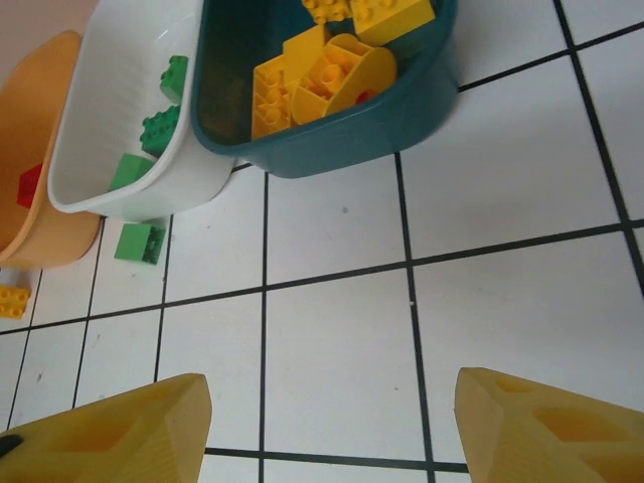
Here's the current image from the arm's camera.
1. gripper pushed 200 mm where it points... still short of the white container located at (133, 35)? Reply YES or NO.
YES.
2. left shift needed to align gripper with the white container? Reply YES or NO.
YES.
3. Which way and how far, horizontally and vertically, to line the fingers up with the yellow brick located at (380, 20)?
Right 35 mm, then up 89 mm.
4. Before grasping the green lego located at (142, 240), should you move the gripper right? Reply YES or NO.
NO.
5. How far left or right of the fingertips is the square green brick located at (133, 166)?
Left 158 mm.
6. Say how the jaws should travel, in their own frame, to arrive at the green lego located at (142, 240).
Left 149 mm, then down 68 mm, then forward 222 mm.
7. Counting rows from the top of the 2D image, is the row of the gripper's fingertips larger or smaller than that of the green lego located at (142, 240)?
Larger.
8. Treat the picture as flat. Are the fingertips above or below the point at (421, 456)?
Above.
